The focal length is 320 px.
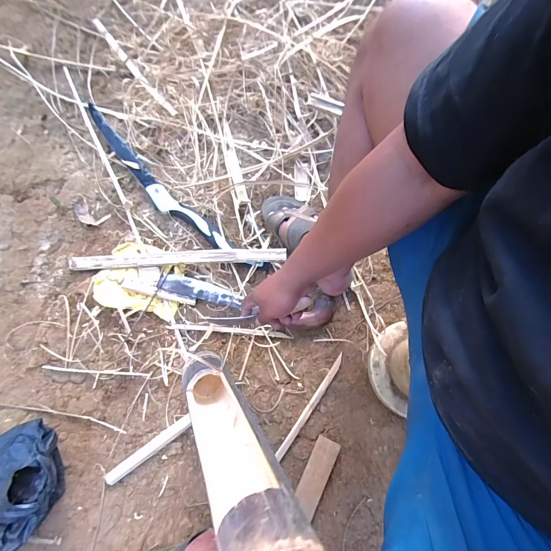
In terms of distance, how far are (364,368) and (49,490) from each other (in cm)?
60.8

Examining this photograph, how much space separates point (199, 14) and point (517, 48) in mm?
955

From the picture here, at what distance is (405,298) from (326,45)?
0.74m

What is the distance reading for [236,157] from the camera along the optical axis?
80.5 cm

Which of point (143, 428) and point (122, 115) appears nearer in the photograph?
point (143, 428)

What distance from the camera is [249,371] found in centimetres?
68.3

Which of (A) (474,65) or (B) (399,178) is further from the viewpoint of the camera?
(B) (399,178)

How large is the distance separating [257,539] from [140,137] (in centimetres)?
84.9

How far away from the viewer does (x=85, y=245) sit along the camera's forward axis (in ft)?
2.52

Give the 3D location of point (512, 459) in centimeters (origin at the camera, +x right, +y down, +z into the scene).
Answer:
(16.0, 12.4, 21.1)

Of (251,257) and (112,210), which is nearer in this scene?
(251,257)

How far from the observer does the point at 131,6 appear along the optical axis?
3.184 feet

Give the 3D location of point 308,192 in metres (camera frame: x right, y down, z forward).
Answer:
(0.079, -0.193, 0.774)

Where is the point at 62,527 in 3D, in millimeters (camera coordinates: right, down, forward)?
(-402, 476, 589)

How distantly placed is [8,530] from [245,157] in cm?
86.7

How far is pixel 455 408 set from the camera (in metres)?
0.25

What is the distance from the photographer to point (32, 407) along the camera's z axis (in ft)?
2.13

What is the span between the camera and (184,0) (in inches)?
36.87

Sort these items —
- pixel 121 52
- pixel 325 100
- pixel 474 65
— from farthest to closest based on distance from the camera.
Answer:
pixel 121 52
pixel 325 100
pixel 474 65

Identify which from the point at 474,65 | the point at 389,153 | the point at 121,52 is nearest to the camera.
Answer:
the point at 474,65

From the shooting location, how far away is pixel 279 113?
829 mm

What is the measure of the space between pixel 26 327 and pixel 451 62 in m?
0.85

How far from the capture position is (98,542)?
1.924 feet
